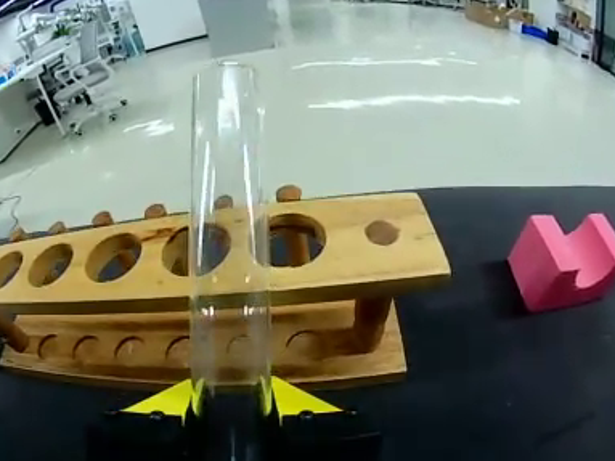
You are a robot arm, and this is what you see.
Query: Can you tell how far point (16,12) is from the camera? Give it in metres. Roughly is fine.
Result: roughly 3.34 metres
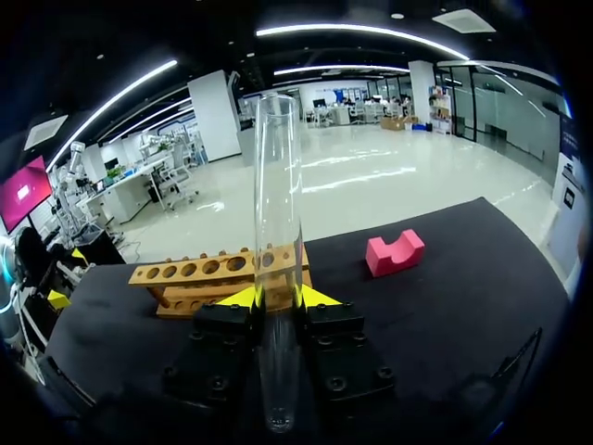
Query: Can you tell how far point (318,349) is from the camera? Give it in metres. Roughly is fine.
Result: roughly 0.06 metres
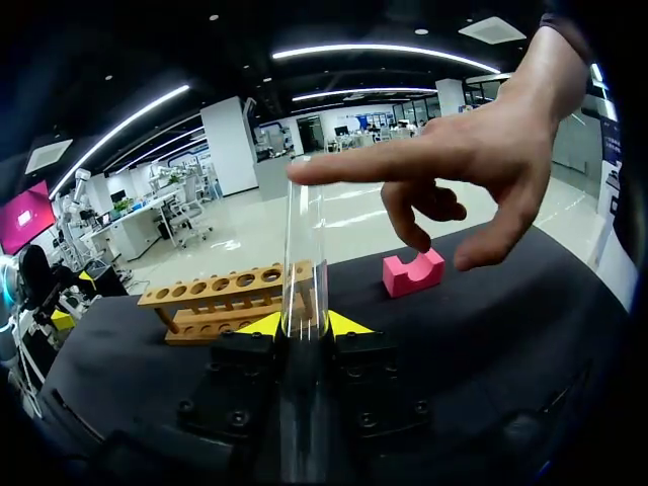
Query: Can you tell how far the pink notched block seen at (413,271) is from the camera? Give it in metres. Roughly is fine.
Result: roughly 0.26 metres
